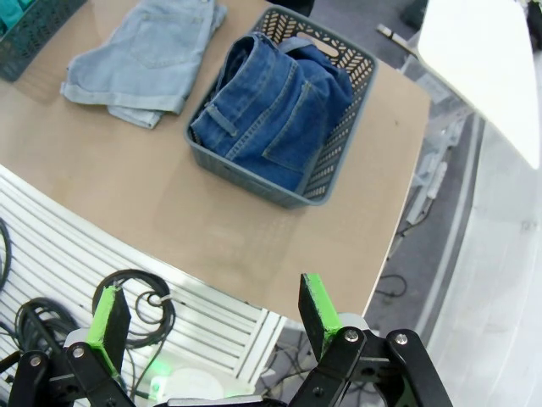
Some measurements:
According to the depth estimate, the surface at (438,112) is 1.7 m from the camera.
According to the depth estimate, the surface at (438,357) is 1.3 m from the camera.
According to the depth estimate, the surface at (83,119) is 0.5 m from the camera.
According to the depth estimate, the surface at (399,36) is 1.7 m from the camera.
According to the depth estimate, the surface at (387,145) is 0.6 m from the camera.
